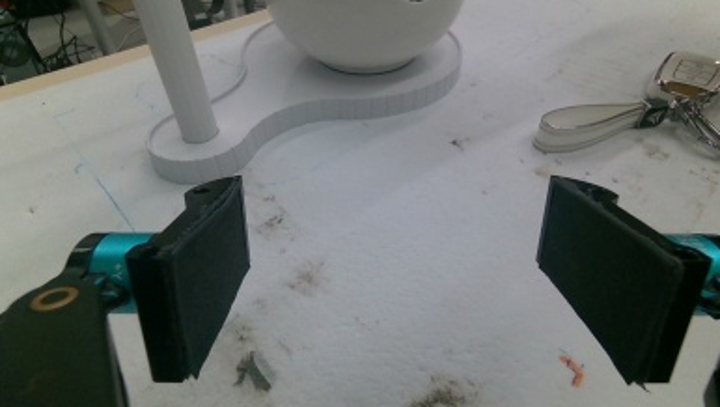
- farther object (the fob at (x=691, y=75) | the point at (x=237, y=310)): fob at (x=691, y=75)
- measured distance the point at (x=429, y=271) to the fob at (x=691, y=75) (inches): 9.8
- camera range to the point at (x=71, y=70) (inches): 13.6
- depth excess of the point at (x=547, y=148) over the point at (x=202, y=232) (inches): 6.2
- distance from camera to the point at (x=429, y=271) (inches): 7.0
